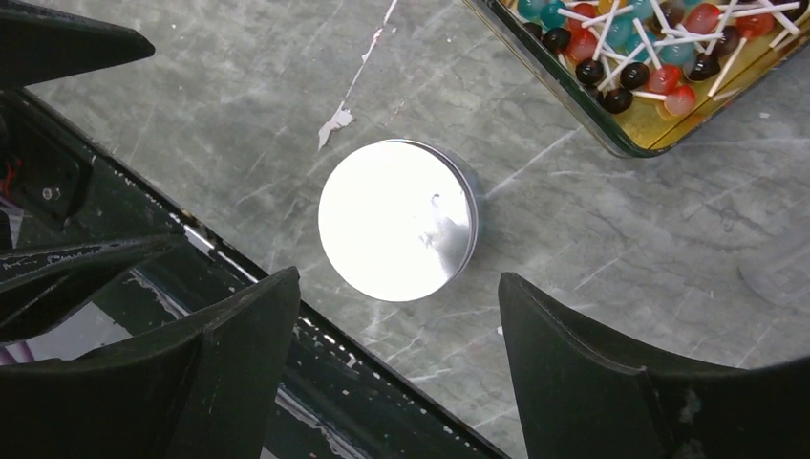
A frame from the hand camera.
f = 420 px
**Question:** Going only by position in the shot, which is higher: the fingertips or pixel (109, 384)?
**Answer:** the fingertips

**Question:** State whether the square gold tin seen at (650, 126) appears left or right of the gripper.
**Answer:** right

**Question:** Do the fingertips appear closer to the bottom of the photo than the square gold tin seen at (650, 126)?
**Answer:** yes

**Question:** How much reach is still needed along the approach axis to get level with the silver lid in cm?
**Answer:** 5.6 cm

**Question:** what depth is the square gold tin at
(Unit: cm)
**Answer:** 22.4 cm

